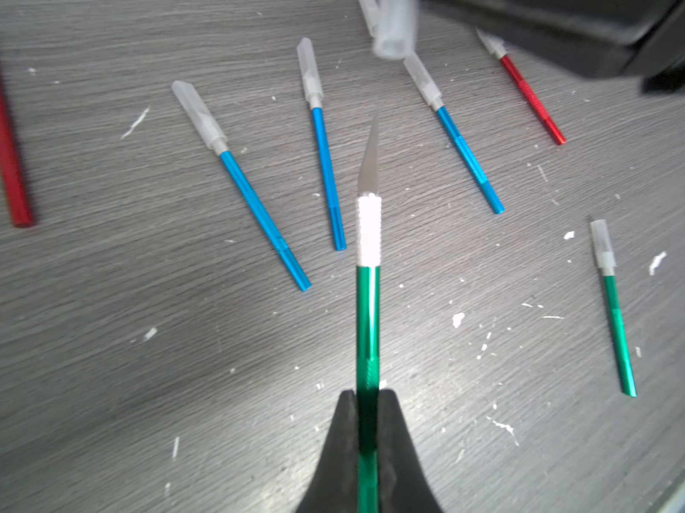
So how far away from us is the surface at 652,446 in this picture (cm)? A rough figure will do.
Around 23 centimetres
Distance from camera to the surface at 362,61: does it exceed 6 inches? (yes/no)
Yes
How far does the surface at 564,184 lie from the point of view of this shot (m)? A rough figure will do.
Around 0.25 metres
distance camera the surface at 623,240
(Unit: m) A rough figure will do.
Around 0.26 metres
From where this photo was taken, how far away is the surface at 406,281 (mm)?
Around 201 millimetres
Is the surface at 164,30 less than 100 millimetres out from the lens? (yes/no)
No
